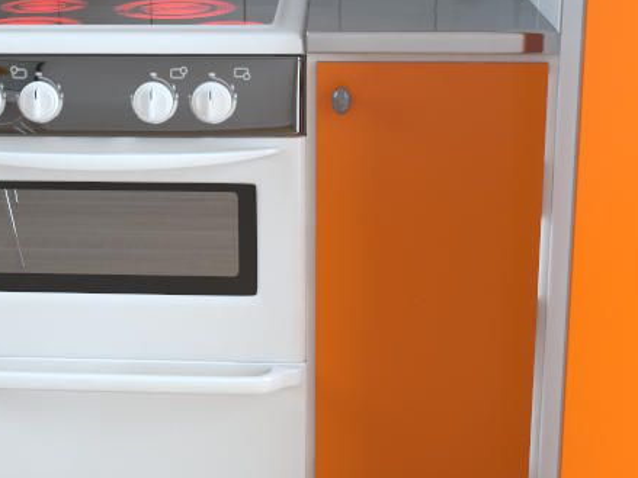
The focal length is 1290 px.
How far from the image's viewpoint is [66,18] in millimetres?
1963

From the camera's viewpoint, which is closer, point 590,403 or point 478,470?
point 590,403

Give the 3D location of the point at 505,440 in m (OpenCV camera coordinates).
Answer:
(0.29, 0.31, 2.07)

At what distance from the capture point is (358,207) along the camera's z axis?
76.5 inches

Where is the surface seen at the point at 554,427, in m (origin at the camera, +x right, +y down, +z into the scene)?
(0.34, 0.27, 1.94)

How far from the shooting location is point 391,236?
196cm

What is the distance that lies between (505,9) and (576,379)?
610mm

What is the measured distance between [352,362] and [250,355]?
0.16m

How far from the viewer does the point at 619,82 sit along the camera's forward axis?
1.61 m

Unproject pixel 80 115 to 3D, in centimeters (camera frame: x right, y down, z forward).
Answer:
(-35, -18, 188)

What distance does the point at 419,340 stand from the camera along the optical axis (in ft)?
6.61

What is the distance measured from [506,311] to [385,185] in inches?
10.7

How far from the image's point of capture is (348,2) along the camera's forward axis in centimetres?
209

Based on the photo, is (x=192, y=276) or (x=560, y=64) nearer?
(x=560, y=64)

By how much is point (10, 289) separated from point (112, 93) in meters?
0.37

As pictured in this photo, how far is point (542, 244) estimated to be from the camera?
197 centimetres

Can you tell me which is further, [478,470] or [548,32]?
[478,470]

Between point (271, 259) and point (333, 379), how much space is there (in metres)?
0.22

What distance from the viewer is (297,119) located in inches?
74.8

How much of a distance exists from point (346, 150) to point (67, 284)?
1.59ft

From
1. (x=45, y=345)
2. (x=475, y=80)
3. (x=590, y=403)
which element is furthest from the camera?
(x=45, y=345)

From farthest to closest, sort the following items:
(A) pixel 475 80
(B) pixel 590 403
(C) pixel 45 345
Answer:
(C) pixel 45 345, (A) pixel 475 80, (B) pixel 590 403

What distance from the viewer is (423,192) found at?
76.1 inches
